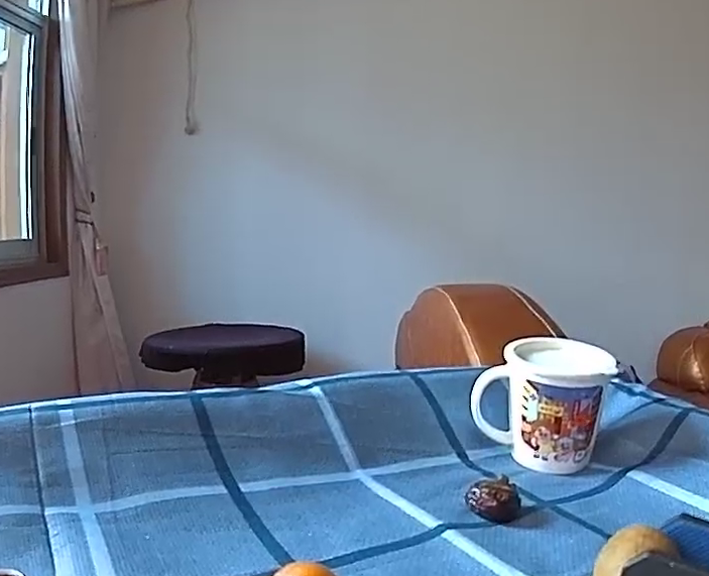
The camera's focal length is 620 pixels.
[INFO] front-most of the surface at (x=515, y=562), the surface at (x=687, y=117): the surface at (x=515, y=562)
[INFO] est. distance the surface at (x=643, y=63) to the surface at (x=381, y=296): 169 centimeters
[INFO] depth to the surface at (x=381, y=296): 260 centimeters
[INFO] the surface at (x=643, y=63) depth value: 254 centimeters
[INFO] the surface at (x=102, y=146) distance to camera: 256 centimeters
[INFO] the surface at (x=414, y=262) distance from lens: 259 centimeters
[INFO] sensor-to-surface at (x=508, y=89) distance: 254 centimeters
